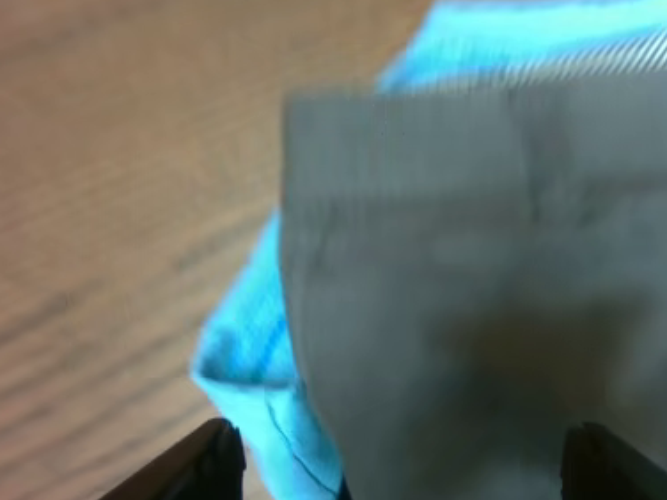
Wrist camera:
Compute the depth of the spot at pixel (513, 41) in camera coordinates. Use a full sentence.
The distance from the camera to the spot at pixel (513, 41) is 178mm.
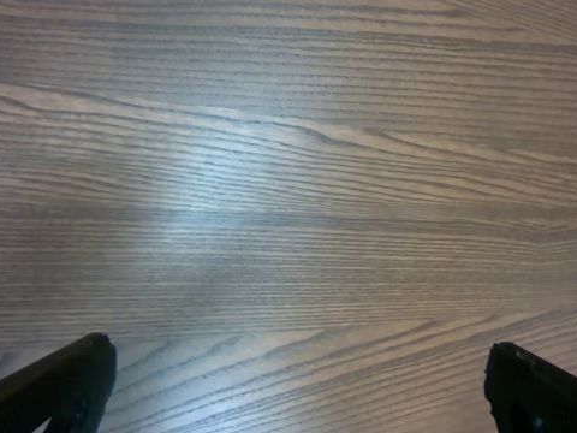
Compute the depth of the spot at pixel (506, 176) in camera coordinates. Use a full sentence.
The distance from the camera to the spot at pixel (506, 176) is 375mm.
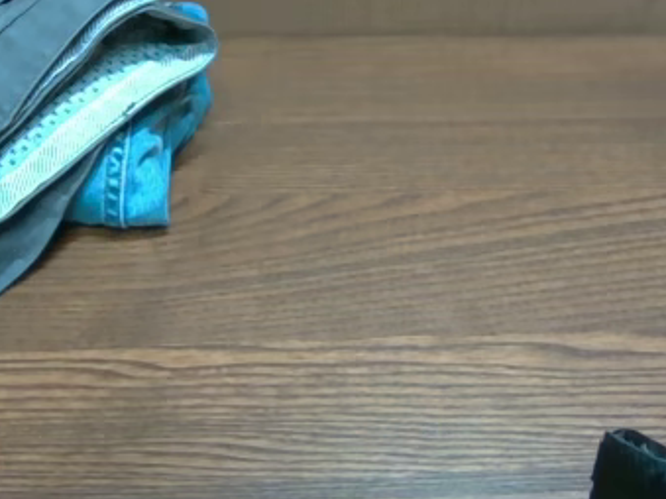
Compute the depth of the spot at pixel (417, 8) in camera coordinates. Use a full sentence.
The distance from the camera to the spot at pixel (417, 8) is 600mm.
